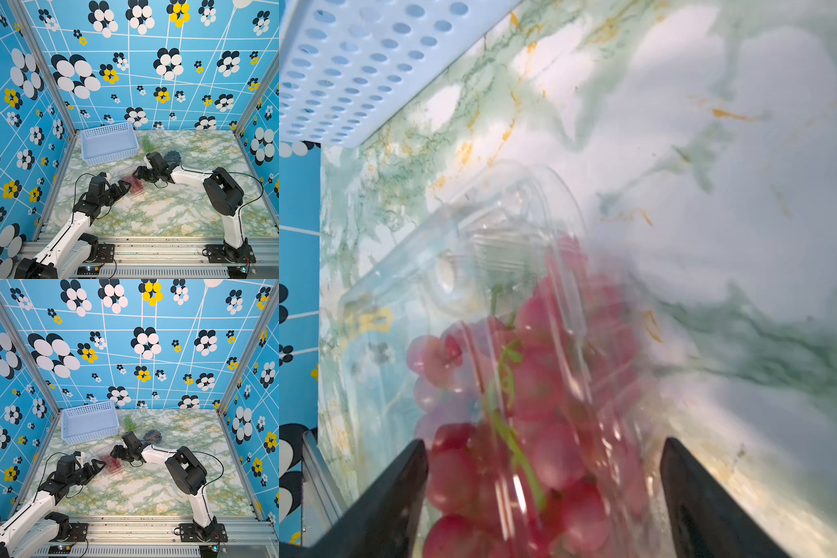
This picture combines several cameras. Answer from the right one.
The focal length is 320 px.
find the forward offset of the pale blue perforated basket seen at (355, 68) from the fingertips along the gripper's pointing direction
Looks like 16.1 cm.

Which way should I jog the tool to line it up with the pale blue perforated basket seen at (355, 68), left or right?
The pale blue perforated basket seen at (355, 68)? left.

